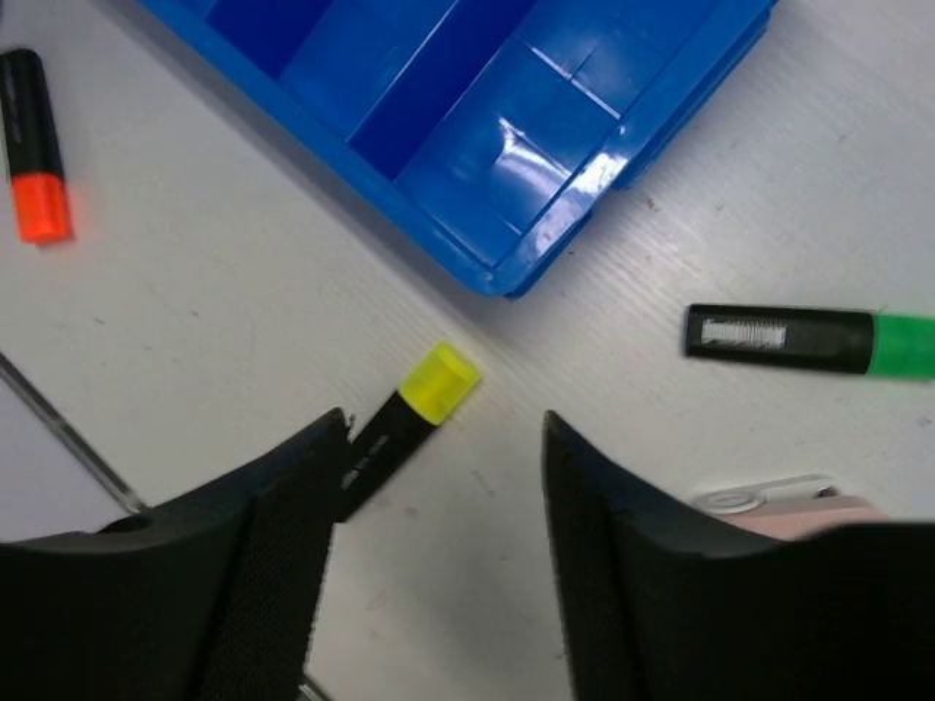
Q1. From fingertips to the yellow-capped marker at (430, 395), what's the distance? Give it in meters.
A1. 0.119

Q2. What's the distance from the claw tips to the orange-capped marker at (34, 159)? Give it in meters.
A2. 0.302

